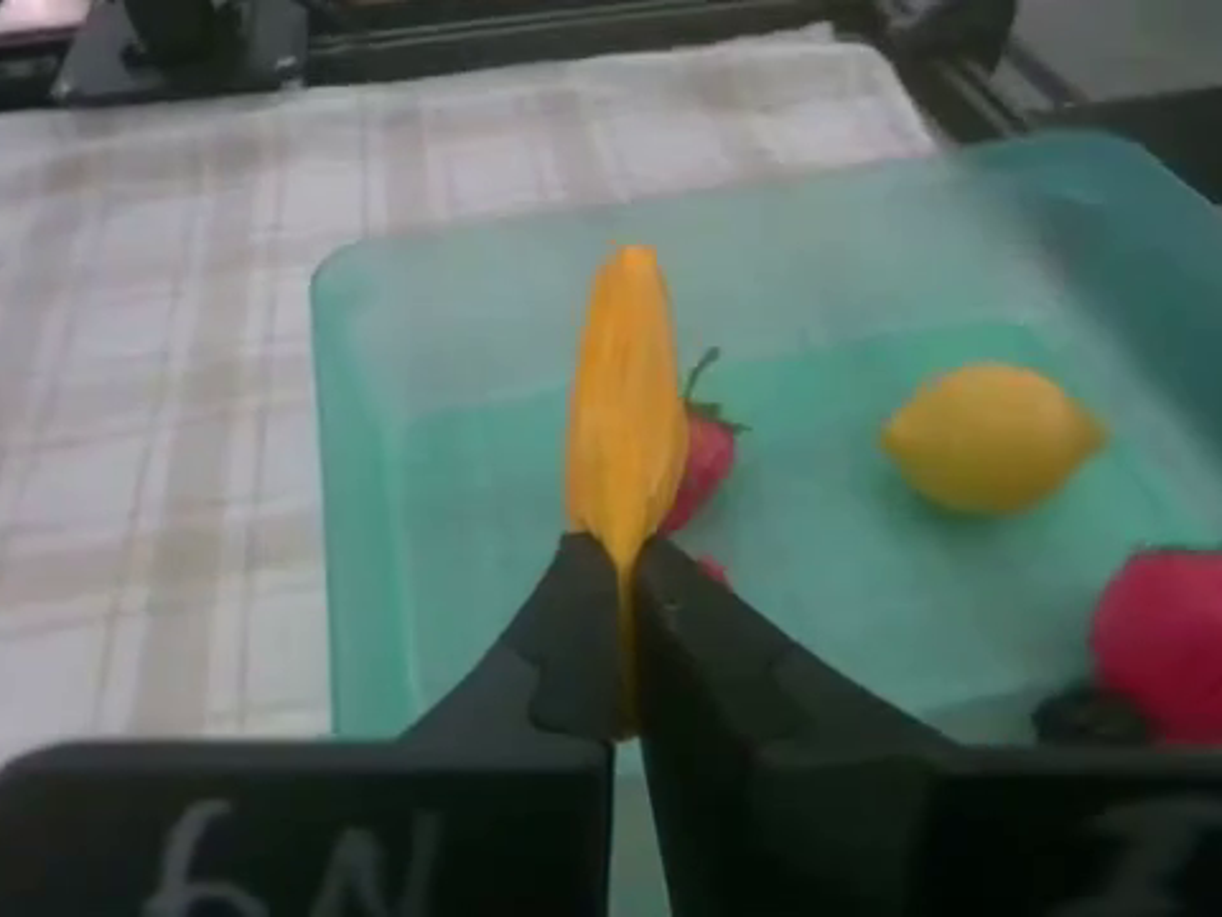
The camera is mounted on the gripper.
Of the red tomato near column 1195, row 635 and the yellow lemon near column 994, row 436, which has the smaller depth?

The red tomato, it seems.

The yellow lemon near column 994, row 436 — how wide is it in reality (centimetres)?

It measures about 4.6 cm.

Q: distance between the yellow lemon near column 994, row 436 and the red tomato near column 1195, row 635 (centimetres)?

It comes to 6.5 cm.

